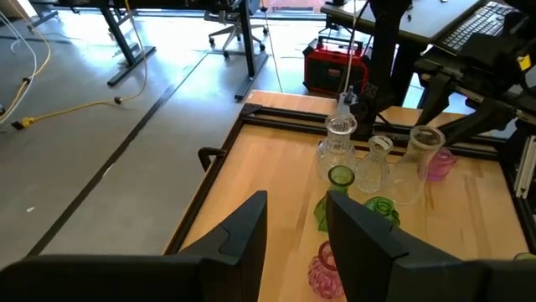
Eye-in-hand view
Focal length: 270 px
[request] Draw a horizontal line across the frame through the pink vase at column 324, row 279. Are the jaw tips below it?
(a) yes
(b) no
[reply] b
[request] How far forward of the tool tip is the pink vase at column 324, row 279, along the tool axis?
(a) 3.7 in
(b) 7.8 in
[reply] b
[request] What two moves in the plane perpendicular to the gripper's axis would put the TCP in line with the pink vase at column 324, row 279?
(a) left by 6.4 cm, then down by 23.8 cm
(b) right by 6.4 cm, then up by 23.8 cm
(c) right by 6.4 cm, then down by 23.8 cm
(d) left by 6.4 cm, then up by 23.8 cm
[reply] c
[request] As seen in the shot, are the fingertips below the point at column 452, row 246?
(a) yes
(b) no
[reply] b
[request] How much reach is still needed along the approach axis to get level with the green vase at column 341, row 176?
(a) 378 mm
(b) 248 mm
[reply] b
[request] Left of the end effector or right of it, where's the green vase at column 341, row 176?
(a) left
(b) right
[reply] b
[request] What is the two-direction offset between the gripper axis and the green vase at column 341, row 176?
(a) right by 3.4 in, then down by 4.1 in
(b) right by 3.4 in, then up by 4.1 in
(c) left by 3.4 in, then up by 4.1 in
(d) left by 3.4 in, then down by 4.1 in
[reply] a
